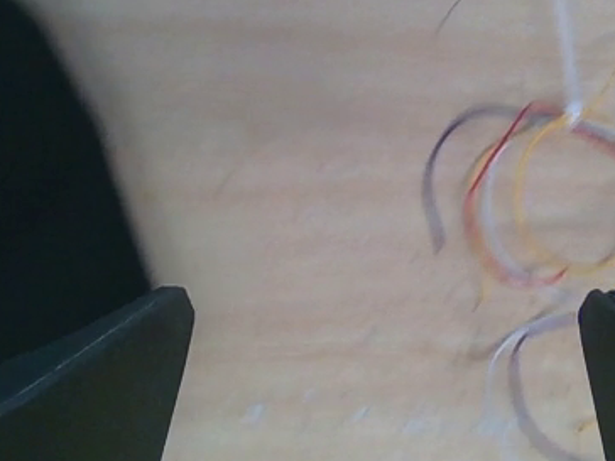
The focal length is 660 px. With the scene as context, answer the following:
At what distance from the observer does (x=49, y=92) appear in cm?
32.4

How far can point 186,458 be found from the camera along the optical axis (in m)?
0.321

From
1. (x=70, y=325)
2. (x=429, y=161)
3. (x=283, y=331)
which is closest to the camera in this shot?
(x=70, y=325)

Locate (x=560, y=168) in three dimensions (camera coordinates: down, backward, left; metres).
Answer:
(-0.036, -0.362, -0.143)

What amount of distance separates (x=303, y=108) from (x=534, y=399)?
0.649 ft

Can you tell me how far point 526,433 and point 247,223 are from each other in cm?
17.9

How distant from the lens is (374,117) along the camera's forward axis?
0.366m

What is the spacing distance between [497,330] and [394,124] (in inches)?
4.94

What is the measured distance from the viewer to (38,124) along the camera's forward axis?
32.0 centimetres

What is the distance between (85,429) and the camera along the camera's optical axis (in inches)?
4.05

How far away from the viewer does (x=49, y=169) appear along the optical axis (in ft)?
1.041

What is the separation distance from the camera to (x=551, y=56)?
0.378 meters

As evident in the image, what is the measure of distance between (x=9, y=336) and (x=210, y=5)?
0.202 m

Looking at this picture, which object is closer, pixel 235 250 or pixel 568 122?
pixel 235 250

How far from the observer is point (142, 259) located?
316mm

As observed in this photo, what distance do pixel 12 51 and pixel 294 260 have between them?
0.165 metres

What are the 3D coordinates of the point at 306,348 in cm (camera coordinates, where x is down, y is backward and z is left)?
(5.9, -33.5, 0.0)

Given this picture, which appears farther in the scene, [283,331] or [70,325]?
[283,331]

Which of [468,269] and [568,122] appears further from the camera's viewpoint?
[568,122]

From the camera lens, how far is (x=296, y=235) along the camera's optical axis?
13.72 inches

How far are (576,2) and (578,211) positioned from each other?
0.133m

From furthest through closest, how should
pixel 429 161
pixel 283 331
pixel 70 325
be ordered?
pixel 429 161, pixel 283 331, pixel 70 325

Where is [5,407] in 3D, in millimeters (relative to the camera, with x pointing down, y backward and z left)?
(22, -84, 36)
